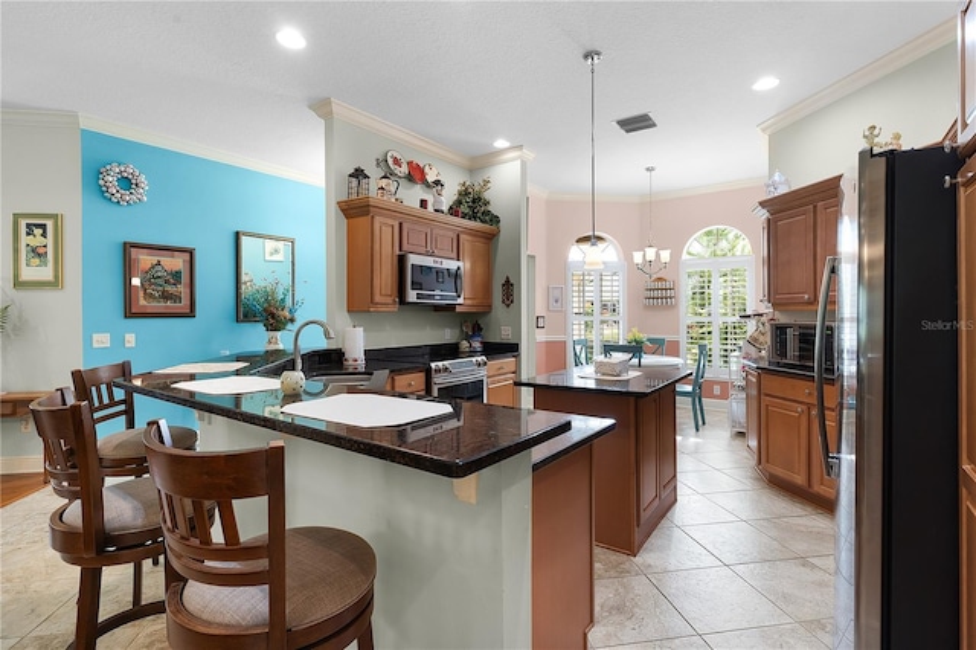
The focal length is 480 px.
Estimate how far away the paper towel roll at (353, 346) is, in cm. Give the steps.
Edges: (354, 325), (353, 366)
Real span ≈ 31.5 cm
Span in pixels = sqrt((354 - 353)^2 + (366 - 325)^2) = 41 px
Distance from the camera = focal length * real span / span in pixels = 480 * 31.5 / 41 = 368.8 cm
